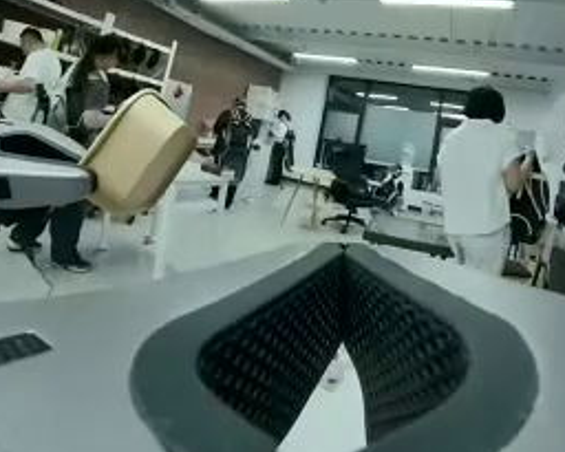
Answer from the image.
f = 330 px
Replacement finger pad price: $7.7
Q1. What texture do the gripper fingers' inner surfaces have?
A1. A grid of small raised bumps

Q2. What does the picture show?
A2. A gripper's view of a busy indoor workspace, with a tan container raised at the left and people in the background.

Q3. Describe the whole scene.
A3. A gripper with dark, textured fingers is in the foreground above a pale surface, and a tan container is held up at the left by what looks like another gripper. Behind them is a bright workspace with several people standing, an office chair, tables and shelves. Long lights run along the ceiling, and there are dark-framed windows at the back.

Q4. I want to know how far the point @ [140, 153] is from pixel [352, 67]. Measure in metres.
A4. 5.36 metres

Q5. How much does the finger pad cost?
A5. $7.7

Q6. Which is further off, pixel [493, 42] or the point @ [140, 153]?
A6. pixel [493, 42]

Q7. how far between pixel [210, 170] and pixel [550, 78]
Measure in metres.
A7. 5.24 metres

